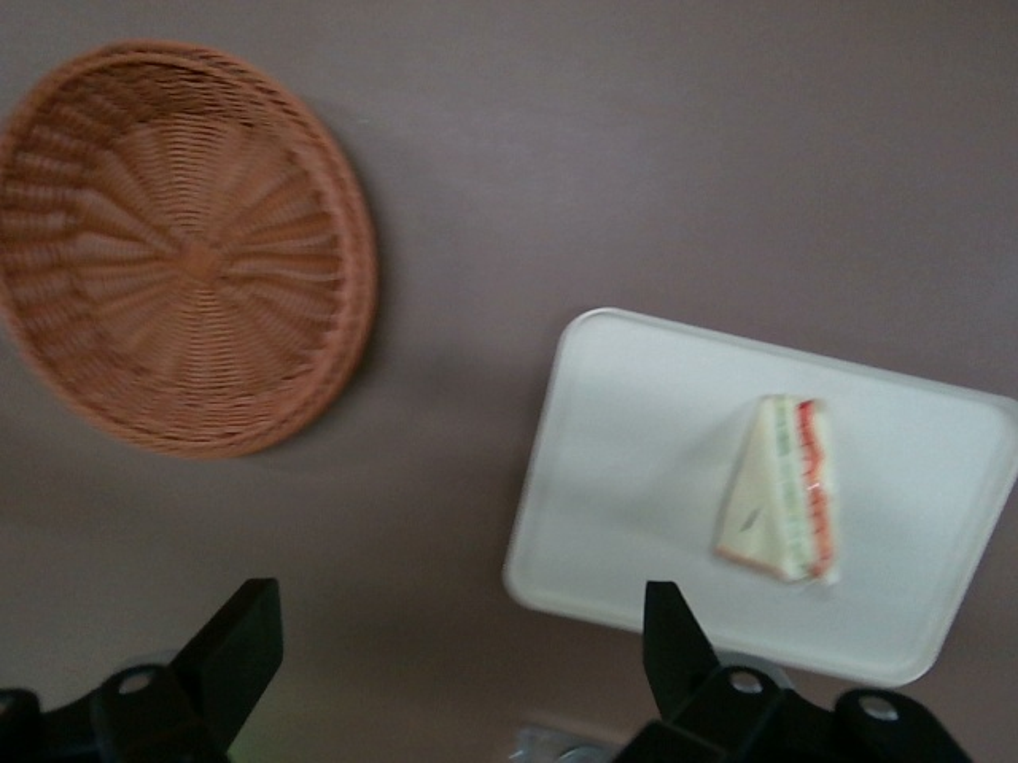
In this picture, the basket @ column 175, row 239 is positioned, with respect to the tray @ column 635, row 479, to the left.
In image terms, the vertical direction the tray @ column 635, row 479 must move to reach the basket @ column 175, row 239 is up.
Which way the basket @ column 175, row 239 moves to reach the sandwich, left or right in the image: right.
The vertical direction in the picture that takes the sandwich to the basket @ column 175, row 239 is up.
